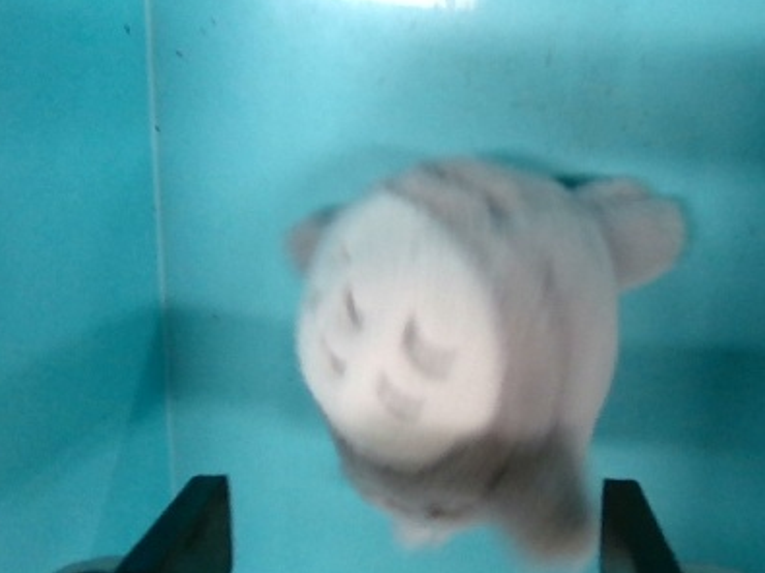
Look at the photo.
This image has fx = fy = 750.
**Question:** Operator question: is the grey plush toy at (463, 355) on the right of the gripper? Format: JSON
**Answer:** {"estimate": true}

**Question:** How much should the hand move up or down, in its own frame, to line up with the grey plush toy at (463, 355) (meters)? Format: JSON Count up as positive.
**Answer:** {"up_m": 0.041}

